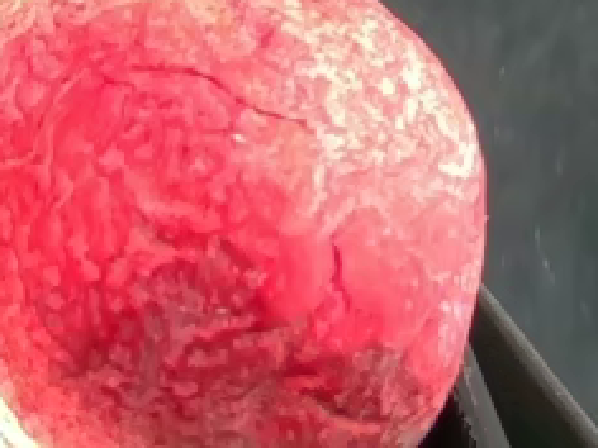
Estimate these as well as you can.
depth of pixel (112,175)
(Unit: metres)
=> 0.066
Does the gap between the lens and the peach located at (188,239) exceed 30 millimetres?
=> yes
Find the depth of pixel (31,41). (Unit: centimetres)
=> 7.2
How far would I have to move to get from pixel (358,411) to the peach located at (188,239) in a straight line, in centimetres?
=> 2.2
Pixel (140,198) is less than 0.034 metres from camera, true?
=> no
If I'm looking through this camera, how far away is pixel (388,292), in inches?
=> 2.9
